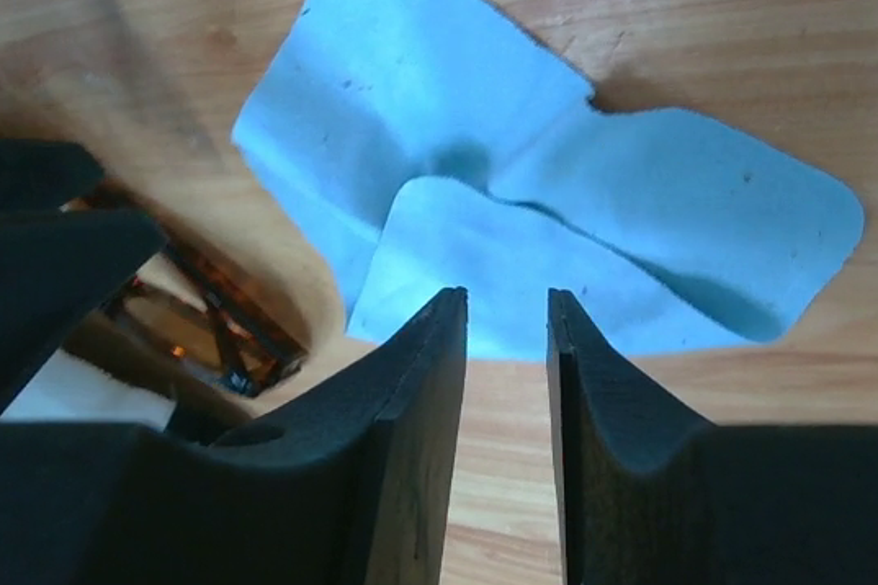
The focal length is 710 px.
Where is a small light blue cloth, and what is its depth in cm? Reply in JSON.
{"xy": [440, 160], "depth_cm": 17.0}
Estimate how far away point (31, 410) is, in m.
0.257
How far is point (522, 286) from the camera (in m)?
0.172
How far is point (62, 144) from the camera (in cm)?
19.8
